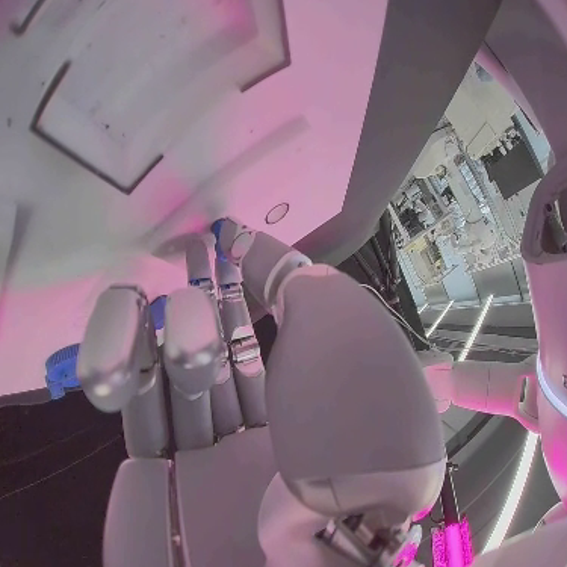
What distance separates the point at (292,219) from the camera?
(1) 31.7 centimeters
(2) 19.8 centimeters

2

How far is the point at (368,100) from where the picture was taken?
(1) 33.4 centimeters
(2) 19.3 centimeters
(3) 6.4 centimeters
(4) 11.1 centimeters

4

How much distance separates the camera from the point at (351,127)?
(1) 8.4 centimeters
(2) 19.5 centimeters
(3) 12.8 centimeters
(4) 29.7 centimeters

3

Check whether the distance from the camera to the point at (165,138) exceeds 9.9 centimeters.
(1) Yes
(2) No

2

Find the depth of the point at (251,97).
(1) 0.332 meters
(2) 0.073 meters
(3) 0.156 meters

2

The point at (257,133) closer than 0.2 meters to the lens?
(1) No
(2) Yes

2

